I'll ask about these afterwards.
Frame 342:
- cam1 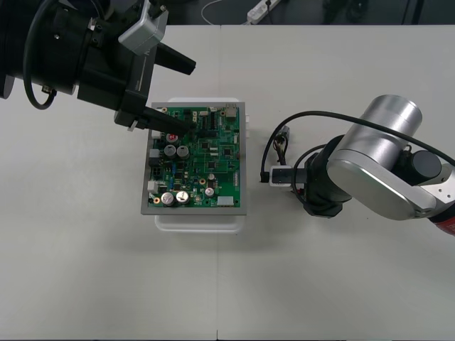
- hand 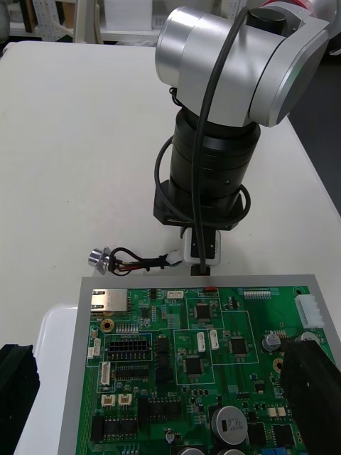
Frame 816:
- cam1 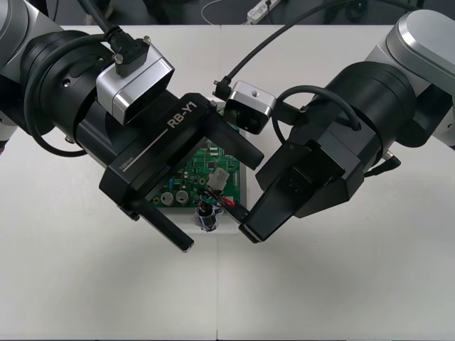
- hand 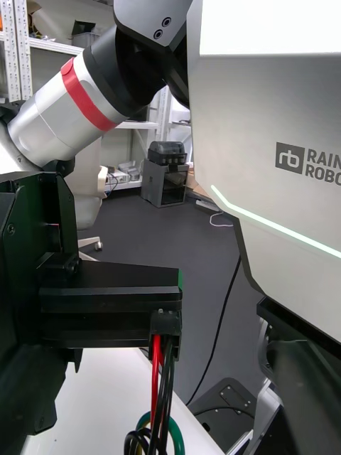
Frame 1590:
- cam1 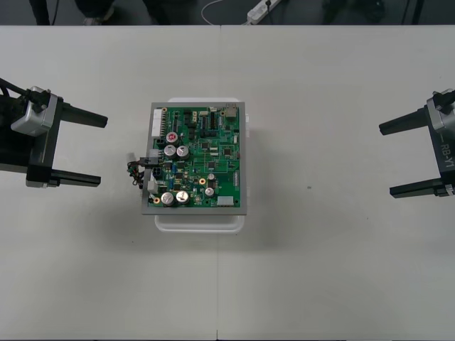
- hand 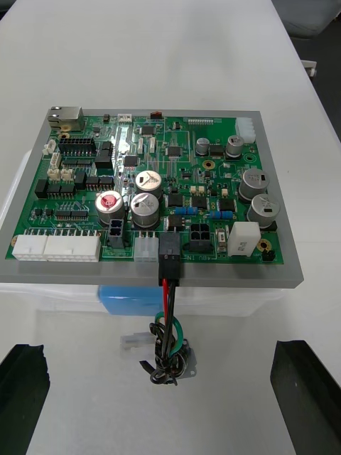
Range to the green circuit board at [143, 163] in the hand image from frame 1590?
8.4 inches

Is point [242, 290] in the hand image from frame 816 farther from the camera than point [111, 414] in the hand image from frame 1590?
yes

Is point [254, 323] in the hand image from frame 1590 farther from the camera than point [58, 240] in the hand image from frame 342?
no

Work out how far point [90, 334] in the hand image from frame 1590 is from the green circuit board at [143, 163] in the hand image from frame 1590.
7.6 inches

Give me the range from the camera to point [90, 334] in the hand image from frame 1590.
11.7 inches

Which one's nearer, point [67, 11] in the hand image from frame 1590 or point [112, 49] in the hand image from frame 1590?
point [112, 49] in the hand image from frame 1590

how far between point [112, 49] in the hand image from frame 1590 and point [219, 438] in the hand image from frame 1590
28.0 inches

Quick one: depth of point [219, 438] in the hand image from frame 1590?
9.6 inches

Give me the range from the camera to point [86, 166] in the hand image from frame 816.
67.9 inches

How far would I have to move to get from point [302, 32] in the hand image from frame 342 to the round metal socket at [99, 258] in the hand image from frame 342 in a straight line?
13.3 inches

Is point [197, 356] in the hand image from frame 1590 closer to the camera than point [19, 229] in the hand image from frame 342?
yes

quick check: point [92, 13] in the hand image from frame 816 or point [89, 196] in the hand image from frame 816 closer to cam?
point [89, 196] in the hand image from frame 816

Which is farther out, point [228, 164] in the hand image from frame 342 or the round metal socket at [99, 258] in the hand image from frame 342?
the round metal socket at [99, 258] in the hand image from frame 342

